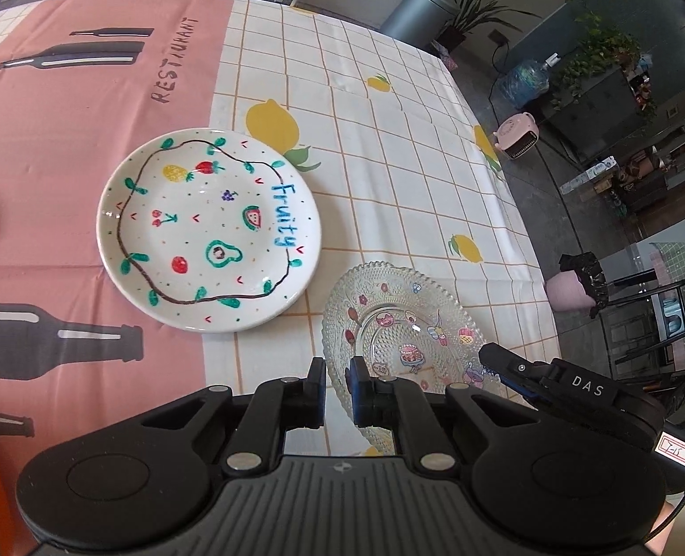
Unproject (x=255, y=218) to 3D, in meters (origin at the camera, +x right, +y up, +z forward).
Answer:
(-0.057, 0.039, 0.211)

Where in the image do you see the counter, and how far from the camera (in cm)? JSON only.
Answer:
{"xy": [385, 169], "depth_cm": 30.2}

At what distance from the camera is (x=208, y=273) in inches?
7.24

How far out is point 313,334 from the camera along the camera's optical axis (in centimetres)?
21.0

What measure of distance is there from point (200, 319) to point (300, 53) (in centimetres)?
32.0

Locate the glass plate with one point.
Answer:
[398, 328]

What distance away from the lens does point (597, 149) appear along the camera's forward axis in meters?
2.470

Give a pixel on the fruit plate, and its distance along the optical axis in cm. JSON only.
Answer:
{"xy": [208, 231], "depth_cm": 19.1}

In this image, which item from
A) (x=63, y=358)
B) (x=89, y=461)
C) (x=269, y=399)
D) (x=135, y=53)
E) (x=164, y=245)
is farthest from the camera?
(x=135, y=53)

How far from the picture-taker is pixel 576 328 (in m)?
1.276

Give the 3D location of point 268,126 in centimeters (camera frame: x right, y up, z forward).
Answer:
(-6.2, 12.8, 25.3)

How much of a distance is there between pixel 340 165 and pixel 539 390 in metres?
0.233

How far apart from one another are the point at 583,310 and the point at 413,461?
1.390m

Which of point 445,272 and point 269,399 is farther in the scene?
point 445,272

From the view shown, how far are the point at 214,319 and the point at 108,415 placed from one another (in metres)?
0.084

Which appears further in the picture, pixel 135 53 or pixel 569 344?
pixel 569 344

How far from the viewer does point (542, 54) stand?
5.548 ft

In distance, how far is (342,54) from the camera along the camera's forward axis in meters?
0.356

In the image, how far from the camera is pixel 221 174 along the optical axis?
210 millimetres

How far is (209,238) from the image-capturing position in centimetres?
19.0
